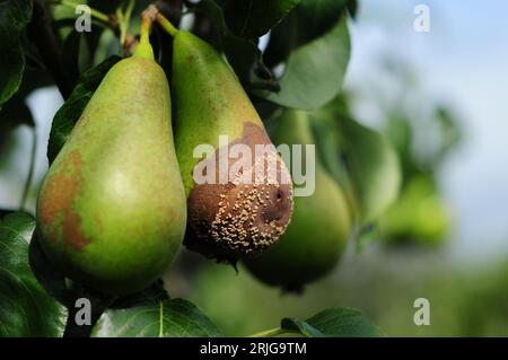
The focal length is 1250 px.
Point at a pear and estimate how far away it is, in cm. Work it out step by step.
Pixel: (116, 185)
Edges: (101, 291), (141, 41)
Size in the image = √((141 - 101)² + (291 - 41)²) = 253 px
Actual size ≈ 10.2 cm
Distance from the camera = focal length × actual size / size in the image = 1250 × 10.2 / 253 = 50.4 cm
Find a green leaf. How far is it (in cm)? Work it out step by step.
Pixel: (156, 321)
Edges: (97, 323), (210, 321)
Size in the image = √((210 - 97)² + (323 - 321)²) = 113 px
Actual size ≈ 4.8 cm
Distance from the camera = focal length × actual size / size in the image = 1250 × 4.8 / 113 = 53.1 cm
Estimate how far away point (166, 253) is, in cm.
50.4
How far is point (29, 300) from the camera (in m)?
0.530
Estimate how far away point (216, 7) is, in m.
0.568
